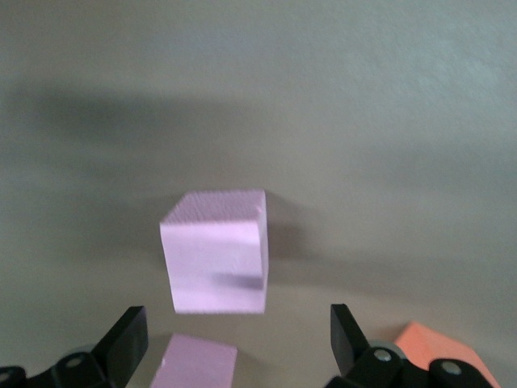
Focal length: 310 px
Aligning the TCP with the pale pink block at (182, 359) requires a shift to the left.
Viewed through the wrist-mounted camera, the pale pink block at (182, 359) is displaced vertically from the gripper's boresight by 97 mm down.
Depth-wise, along the approach, the pale pink block at (182, 359) lies in front of the fingers by 100 mm.
